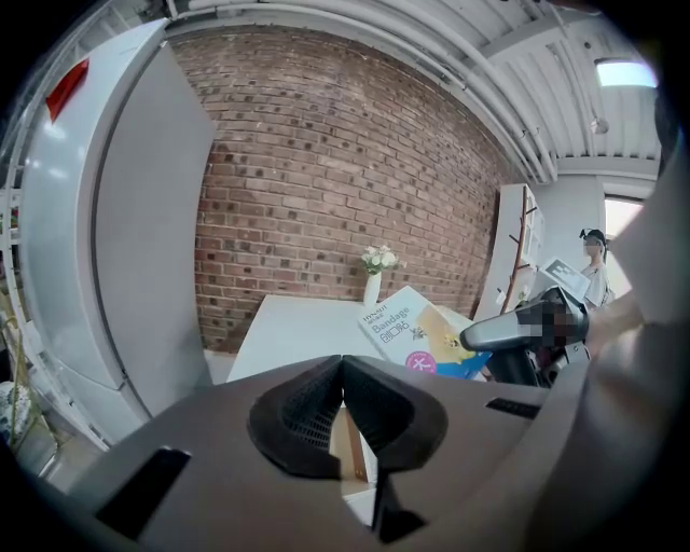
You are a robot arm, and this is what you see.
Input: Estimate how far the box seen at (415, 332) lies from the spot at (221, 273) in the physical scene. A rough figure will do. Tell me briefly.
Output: 86 cm
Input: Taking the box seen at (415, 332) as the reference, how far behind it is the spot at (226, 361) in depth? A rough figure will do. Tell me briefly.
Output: Close to 59 cm.
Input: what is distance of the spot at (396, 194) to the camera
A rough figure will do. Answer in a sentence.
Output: The depth is 86 cm.
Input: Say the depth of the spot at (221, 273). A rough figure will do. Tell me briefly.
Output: Somewhere near 68 cm.
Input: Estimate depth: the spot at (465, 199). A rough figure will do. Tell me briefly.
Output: 104 cm.
